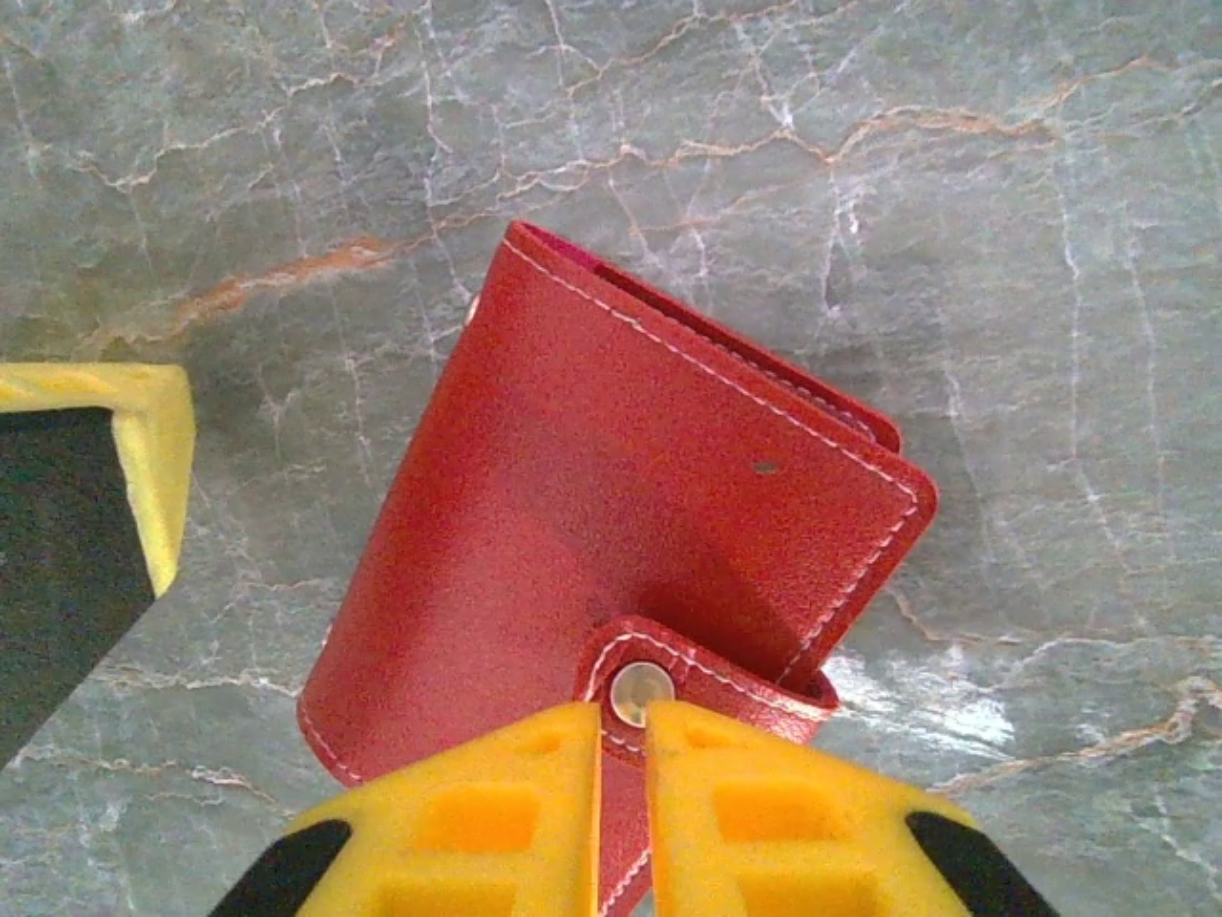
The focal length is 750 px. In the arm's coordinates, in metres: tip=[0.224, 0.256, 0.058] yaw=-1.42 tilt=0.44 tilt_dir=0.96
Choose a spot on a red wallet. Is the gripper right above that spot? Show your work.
Red wallet: pixel (625, 488)
Spot straight below the gripper: (632, 716)
Error right in the image ≈ -0.005 m
Error up in the image ≈ 0.029 m
Image right, in the arm's axes = (cos(yaw), sin(yaw)) = (cos(-1.42), sin(-1.42)) = (0.150, -0.989)
Image up, in the arm's axes = (-sin(yaw), cos(yaw)) = (0.989, 0.150)
Move = error right · image right + error up · image up = -0.005 · (0.150, -0.989) + 0.029 · (0.989, 0.150) = (0.028, 0.009) m
New position = tip + move = (0.224, 0.256) + (0.028, 0.009) = (0.252, 0.265) m
Length of the move = √(0.028² + 0.009²) = 0.029 m
Lined up (within 0.02 m)? 0.029 ≥ 0.02, so no
